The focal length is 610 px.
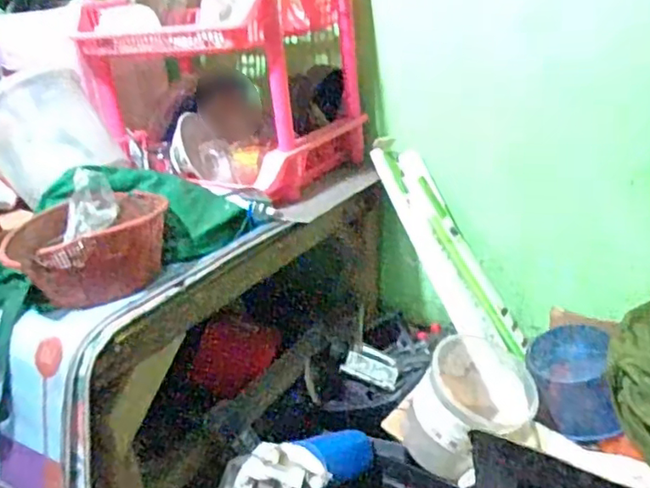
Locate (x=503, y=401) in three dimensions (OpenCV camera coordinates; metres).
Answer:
(0.302, 0.266, 1.042)

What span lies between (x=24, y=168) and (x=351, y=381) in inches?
26.39

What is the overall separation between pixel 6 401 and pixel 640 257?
1.035m

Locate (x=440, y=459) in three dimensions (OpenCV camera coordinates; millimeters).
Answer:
(182, 339, 972)

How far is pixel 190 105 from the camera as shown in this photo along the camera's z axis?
3.808ft

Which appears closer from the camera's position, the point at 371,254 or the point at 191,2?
the point at 191,2

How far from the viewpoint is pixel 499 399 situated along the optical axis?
41.12 inches

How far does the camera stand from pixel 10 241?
0.769 metres

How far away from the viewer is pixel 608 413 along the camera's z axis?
3.205 feet

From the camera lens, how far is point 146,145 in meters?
1.185

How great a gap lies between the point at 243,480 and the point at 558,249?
2.304 ft

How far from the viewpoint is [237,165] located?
41.82 inches

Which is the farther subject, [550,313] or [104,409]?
[550,313]

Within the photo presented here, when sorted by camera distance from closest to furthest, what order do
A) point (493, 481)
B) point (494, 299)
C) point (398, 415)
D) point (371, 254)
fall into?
1. point (493, 481)
2. point (398, 415)
3. point (494, 299)
4. point (371, 254)

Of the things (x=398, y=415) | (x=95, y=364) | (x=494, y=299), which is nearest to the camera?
(x=95, y=364)

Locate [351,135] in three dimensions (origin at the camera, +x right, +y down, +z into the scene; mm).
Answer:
(49, -200, 1126)

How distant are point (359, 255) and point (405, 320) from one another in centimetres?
17.8

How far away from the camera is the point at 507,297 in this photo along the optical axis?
1.204 meters

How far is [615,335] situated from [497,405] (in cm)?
22.4

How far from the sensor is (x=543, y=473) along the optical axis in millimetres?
867

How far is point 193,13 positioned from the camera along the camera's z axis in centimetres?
110.7

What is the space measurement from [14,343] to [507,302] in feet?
2.837

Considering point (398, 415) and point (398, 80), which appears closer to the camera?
point (398, 415)
